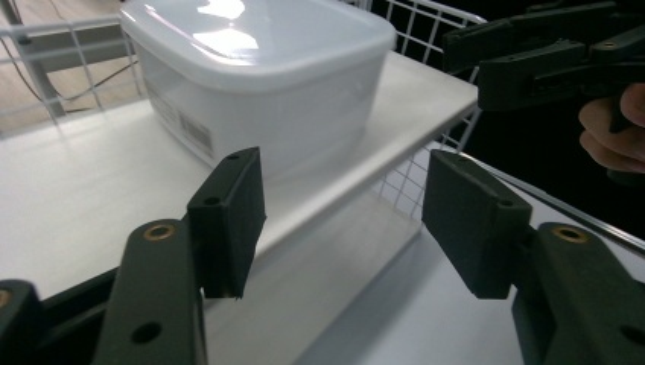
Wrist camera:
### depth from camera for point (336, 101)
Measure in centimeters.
18.1cm.

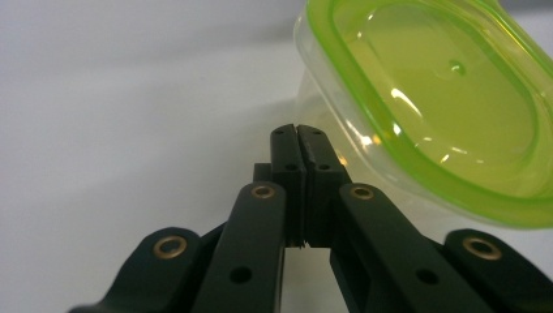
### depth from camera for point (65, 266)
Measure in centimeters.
9.4cm.

